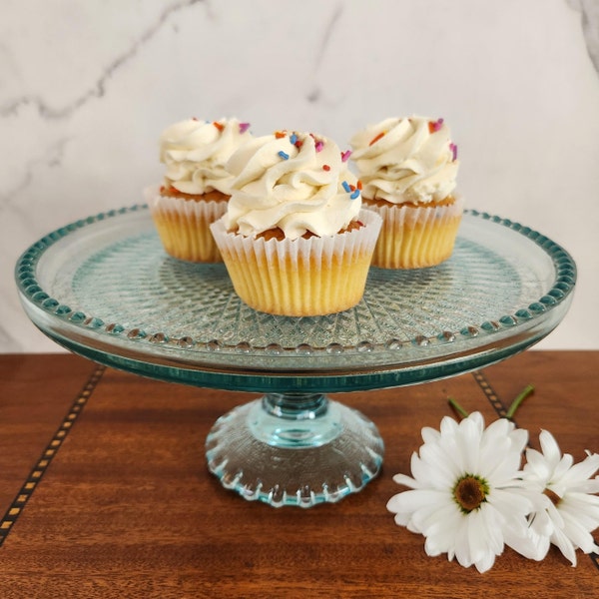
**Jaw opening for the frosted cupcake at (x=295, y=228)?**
~6.8 cm.

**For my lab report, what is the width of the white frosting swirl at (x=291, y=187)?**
~5.5 cm.

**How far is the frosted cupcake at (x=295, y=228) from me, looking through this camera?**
~42.5 cm.

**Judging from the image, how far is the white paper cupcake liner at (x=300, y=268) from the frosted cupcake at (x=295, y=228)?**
~1.7 cm.

